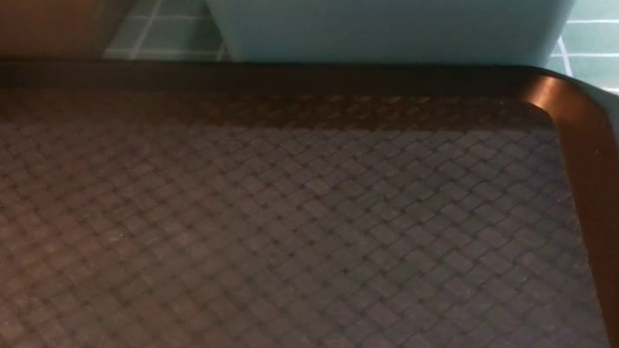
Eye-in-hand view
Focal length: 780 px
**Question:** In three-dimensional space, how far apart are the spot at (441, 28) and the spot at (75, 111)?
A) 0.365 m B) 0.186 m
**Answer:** B

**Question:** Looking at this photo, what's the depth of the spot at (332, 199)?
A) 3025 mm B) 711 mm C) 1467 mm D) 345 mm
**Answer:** D

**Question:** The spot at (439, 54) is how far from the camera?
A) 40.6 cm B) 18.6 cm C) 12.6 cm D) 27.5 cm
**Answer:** A

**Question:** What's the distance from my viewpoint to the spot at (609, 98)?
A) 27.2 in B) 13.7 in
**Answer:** B

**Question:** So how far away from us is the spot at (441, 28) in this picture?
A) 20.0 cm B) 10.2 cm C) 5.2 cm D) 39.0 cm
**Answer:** D

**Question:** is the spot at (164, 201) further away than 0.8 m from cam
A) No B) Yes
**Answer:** A

